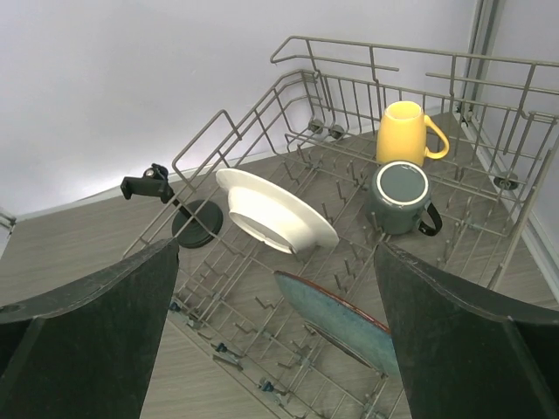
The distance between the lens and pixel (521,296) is 0.495 m.
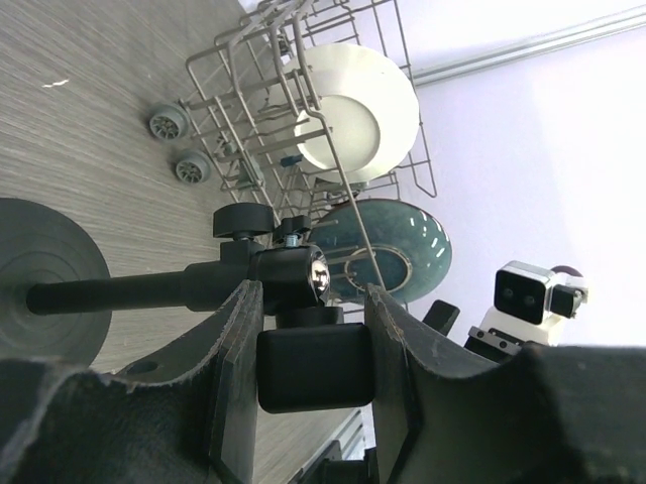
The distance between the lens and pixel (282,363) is 0.120 m.
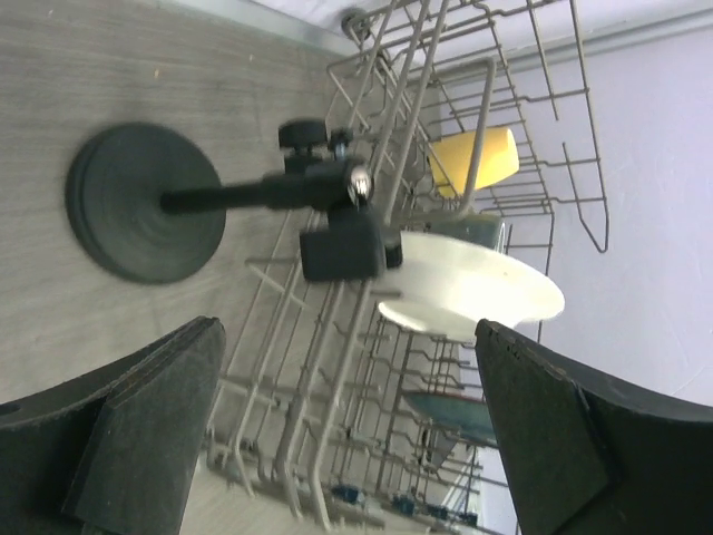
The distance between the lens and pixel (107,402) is 0.078 m.
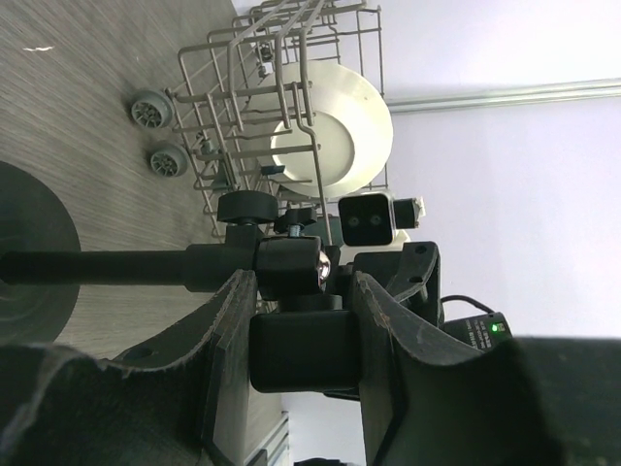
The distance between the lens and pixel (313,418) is 0.856 m.
